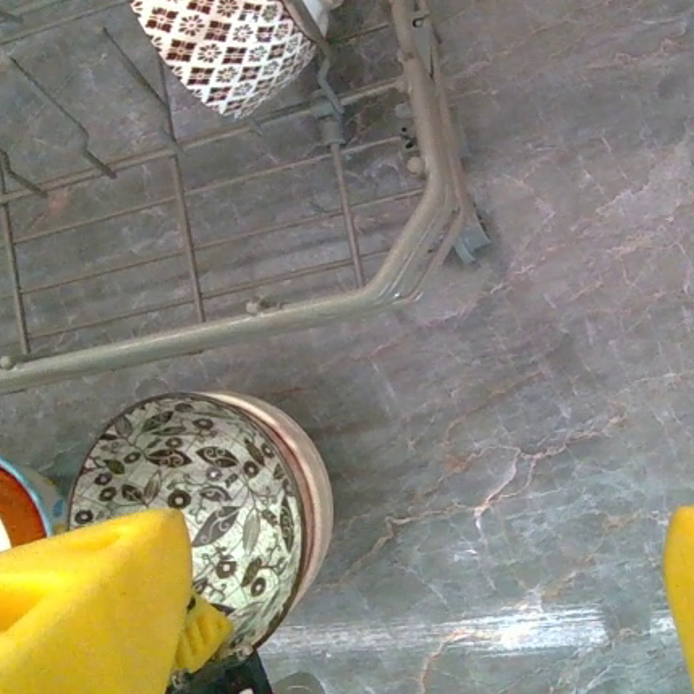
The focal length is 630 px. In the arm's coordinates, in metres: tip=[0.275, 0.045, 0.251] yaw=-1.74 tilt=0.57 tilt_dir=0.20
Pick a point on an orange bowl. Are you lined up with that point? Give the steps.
Orange bowl: at (28, 487)
Spot straight below the gripper: (527, 402)
Gap right in the image ~ -0.248 m
Gap up in the image ~ -0.044 m
Image right, in the arm's axes = (cos(yaw), sin(yaw)) = (cos(-1.74), sin(-1.74)) = (-0.168, -0.986)
Image up, in the arm's axes = (-sin(yaw), cos(yaw)) = (0.986, -0.168)
Move = gap right * image right + gap up * image up = -0.248 * (-0.168, -0.986) + (-0.044) * (0.986, -0.168) = (-0.002, 0.252) m
New position = tip + move = (0.275, 0.045) + (-0.002, 0.252) = (0.273, 0.297) m
Distance to move = sqrt((-0.002)**2 + 0.252**2) = 0.252 m
Lined up (within 0.02 m)? 0.252 >= 0.02, so no
